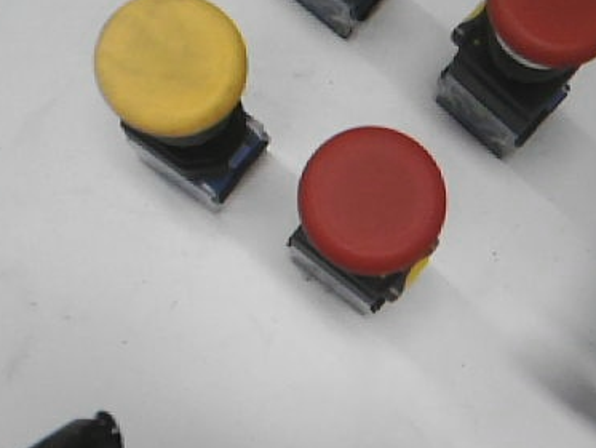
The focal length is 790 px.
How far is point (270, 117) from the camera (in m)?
0.28
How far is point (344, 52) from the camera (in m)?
0.28
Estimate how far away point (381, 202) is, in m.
0.20
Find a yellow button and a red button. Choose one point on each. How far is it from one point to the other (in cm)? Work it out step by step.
Yellow button: at (170, 53), depth ≈ 20.1 cm
Red button: at (373, 186), depth ≈ 20.2 cm
Gap in the image plane ≈ 6.2 cm
Depth gap = 20.2 − 20.1 = 0.1 cm
Total distance = √(gap in the image plane² + depth gap²) = √(6.2² + 0.1²) = 6.2 cm
